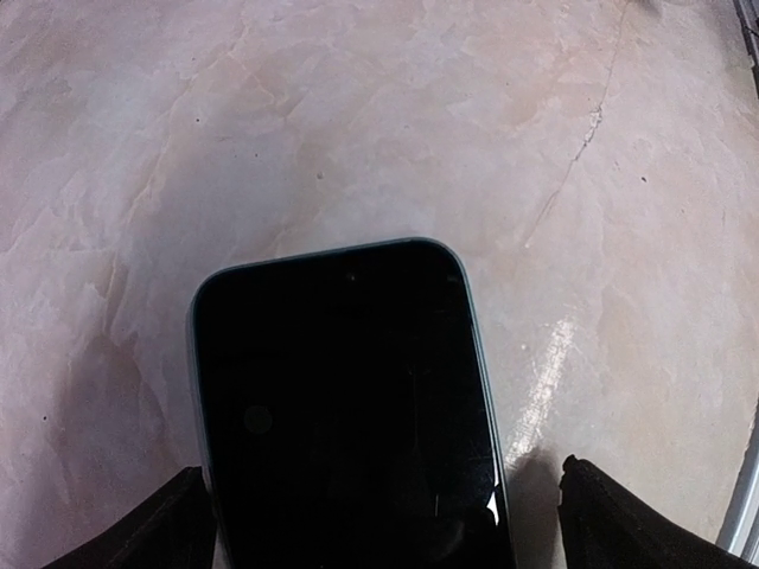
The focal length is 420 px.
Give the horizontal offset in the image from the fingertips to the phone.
Left by 0.4 inches.
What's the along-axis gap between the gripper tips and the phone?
0.5 inches.
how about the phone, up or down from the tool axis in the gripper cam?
Up.
